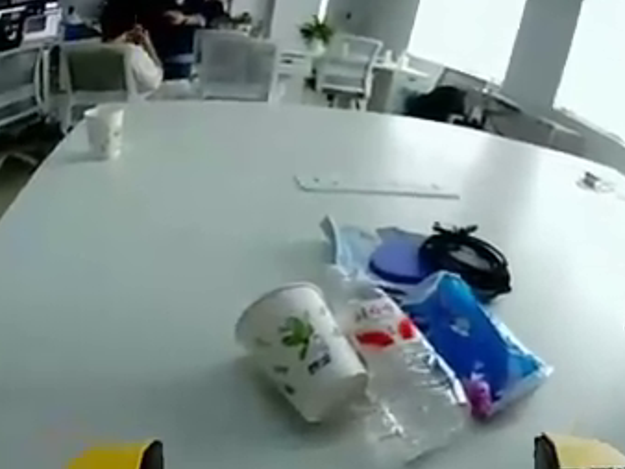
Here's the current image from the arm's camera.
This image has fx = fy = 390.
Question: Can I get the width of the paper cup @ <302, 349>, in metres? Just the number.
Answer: 0.060

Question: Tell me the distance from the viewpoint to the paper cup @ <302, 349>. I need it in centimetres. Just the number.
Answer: 24.9

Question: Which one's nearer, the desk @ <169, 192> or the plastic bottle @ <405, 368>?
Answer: plastic bottle

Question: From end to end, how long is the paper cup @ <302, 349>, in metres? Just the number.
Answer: 0.095

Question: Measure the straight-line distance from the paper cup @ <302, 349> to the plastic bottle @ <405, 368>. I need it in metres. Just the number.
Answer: 0.073

